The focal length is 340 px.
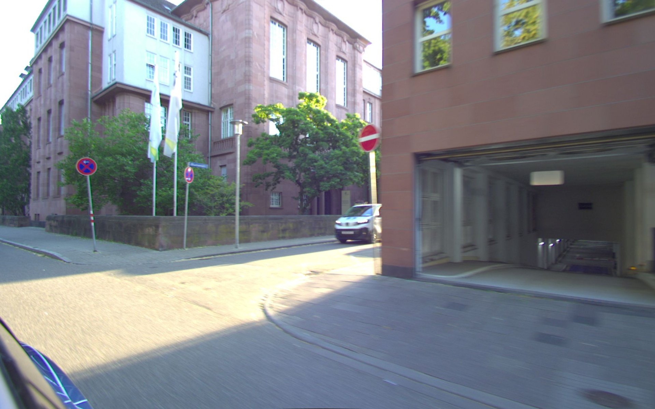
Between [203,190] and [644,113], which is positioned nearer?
[644,113]

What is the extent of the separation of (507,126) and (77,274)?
978 cm

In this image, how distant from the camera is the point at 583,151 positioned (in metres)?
7.97

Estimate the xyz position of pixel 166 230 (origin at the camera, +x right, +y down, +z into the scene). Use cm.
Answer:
(-571, 96, 1246)

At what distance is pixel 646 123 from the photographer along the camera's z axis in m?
4.72

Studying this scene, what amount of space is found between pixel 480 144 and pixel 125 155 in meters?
20.2

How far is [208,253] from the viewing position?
1205 centimetres

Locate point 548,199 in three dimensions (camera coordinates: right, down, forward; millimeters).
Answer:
(15281, -264, 23056)

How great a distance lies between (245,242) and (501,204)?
11.0 m

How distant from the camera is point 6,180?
34861 millimetres

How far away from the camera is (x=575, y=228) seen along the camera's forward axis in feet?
72.4

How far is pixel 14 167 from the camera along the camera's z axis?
34.3m

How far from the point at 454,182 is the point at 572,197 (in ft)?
59.6

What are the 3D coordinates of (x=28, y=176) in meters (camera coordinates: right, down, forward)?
(-29.57, -2.68, 34.23)

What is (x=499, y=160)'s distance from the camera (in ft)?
32.4

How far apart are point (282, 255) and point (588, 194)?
2098 cm

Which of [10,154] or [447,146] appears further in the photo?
[10,154]

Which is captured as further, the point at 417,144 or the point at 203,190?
the point at 203,190

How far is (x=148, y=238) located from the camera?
12.7 m

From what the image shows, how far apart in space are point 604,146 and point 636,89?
8.90ft

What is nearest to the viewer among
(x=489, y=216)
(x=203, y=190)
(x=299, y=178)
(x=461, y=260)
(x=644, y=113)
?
(x=644, y=113)

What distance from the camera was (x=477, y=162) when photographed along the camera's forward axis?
1049 cm

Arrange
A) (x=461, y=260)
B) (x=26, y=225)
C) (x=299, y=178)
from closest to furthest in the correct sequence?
(x=461, y=260), (x=299, y=178), (x=26, y=225)
